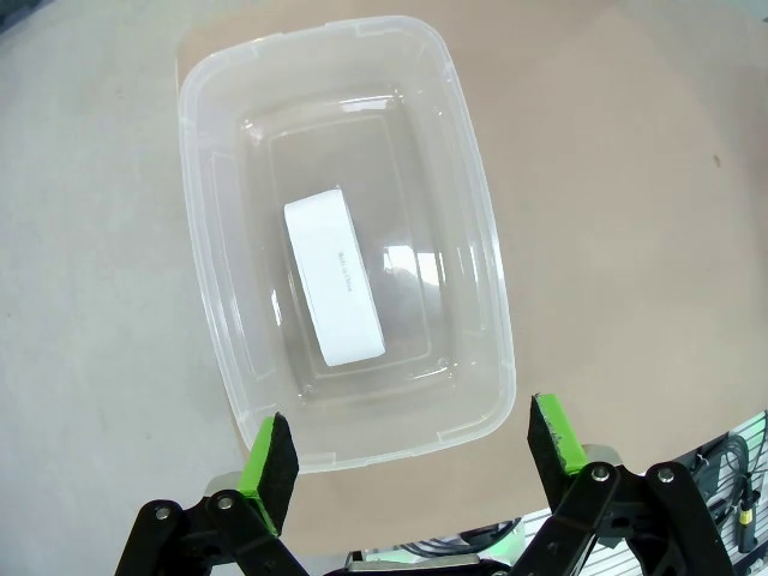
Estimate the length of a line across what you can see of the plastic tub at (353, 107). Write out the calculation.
Real span ≈ 21.7 cm
Edge pixels: (198, 272), (492, 216)
Apparent span = √((492 − 198)² + (272 − 216)²) = 299 px
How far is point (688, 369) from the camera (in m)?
0.43
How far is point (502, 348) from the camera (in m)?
0.32
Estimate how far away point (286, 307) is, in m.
0.40
